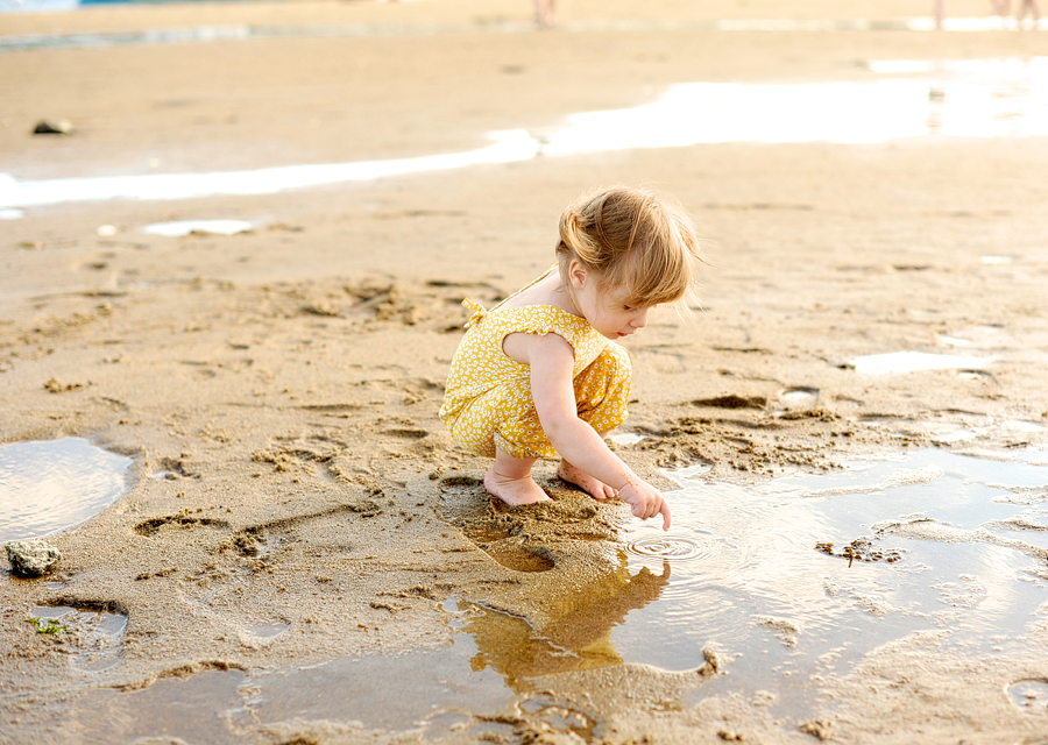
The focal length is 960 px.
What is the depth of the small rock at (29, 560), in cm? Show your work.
Edges: (8, 557), (61, 557)
Actual size ≈ 13.3 cm
Size in the image = 61 - 8 = 53 px
Distance from the camera = focal length * actual size / size in the image = 960 * 13.3 / 53 = 240.9 cm
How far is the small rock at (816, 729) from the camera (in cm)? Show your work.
Edges: (799, 727), (832, 726)
Actual size ≈ 6.3 cm
Size in the image = sqrt((832 - 799)^2 + (727 - 726)^2) = 33 px
Distance from the camera = focal length * actual size / size in the image = 960 * 6.3 / 33 = 183.3 cm
